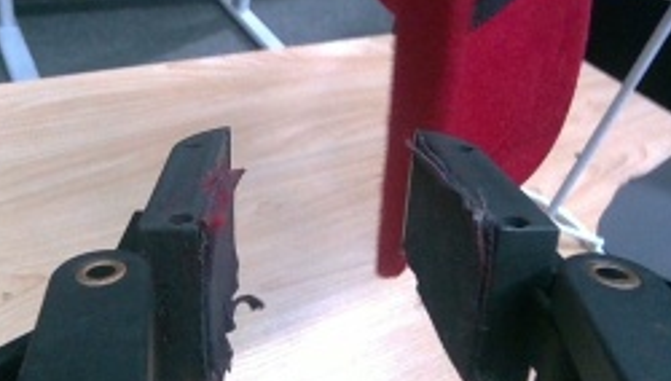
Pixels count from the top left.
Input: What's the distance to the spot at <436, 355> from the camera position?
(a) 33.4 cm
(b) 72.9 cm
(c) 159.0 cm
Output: (a)
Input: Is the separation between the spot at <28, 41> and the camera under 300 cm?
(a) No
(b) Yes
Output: (b)
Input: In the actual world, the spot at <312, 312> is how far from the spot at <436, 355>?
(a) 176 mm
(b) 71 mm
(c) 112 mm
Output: (b)
